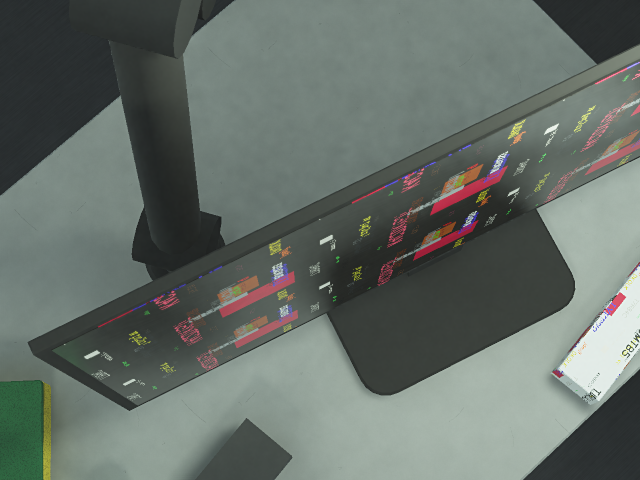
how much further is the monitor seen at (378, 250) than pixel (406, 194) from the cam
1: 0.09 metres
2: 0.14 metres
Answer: 2
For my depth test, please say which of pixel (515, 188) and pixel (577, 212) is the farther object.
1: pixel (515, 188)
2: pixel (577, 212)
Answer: 2
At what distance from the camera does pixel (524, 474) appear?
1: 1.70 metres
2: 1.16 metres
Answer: 2
